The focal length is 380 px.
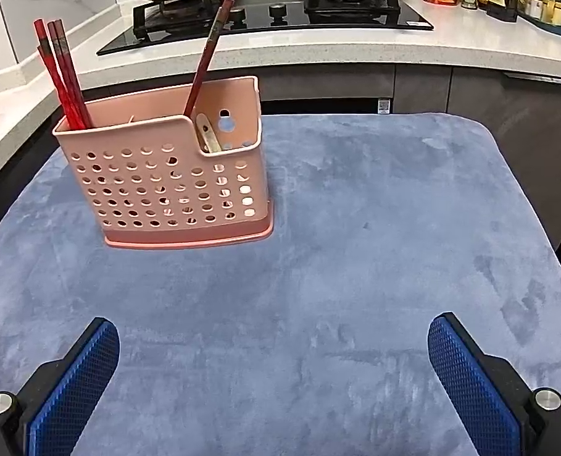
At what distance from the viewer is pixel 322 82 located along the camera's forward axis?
701 millimetres

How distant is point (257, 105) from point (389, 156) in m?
0.206

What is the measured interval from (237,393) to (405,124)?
16.44 inches

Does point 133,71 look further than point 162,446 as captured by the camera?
Yes

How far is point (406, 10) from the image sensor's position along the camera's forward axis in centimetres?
77.8

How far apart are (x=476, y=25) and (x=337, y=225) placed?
73.1 cm

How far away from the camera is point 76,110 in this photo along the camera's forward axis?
321 millimetres

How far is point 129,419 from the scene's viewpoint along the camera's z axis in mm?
256

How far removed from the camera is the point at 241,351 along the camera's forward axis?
0.296m

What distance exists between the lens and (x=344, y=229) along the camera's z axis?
379 millimetres

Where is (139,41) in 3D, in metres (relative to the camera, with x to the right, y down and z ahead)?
(-0.322, -0.424, 0.760)

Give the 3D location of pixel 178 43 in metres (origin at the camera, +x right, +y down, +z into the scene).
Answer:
(-0.214, -0.387, 0.721)

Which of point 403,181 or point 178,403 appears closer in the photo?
point 178,403

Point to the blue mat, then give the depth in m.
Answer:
[372,243], 0.363 m

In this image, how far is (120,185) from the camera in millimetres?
327

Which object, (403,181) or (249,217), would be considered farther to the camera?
(403,181)

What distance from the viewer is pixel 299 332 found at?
30.4cm

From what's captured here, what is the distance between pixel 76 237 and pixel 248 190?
22.4 cm

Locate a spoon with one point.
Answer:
(208,135)
